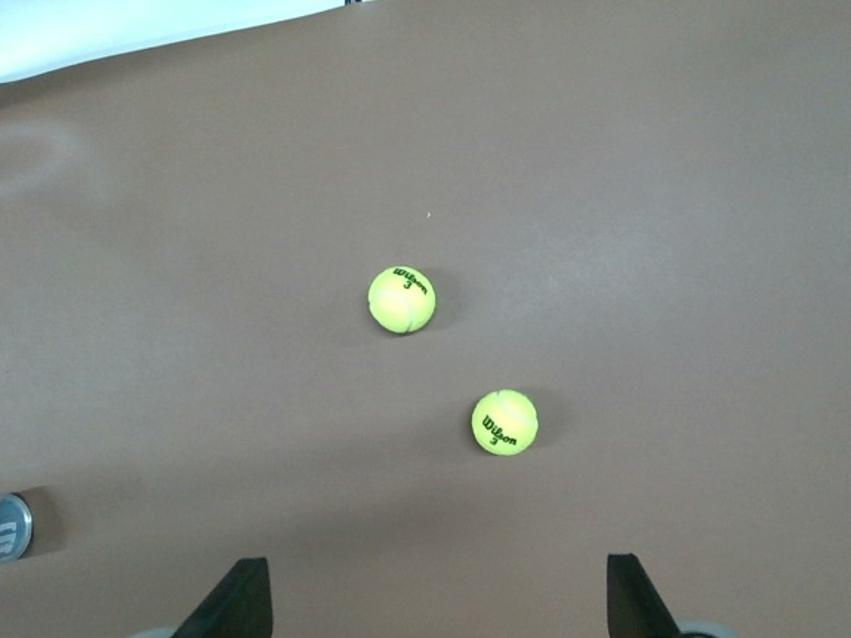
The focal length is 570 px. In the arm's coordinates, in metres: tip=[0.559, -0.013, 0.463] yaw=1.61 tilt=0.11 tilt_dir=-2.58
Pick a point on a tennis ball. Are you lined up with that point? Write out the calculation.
Tennis ball: at (403, 299)
Going straight down, the gripper lands at: (486, 409)
Offset right in the image: about -0.082 m
Offset up in the image: about 0.110 m
Image right, in the arm's axes = (cos(yaw), sin(yaw)) = (cos(1.61), sin(1.61)) = (-0.039, 0.999)
Image up, in the arm's axes = (-sin(yaw), cos(yaw)) = (-0.999, -0.039)
Move = offset right * image right + offset up * image up = -0.082 * (-0.039, 0.999) + 0.110 * (-0.999, -0.039) = (-0.107, -0.086) m
Target = tip + move = (0.559, -0.013) + (-0.107, -0.086) = (0.452, -0.099) m
Length of the move = sqrt((-0.107)^2 + (-0.086)^2) = 0.137 m
Lined up (within 0.02 m)? 0.137 >= 0.02, so no
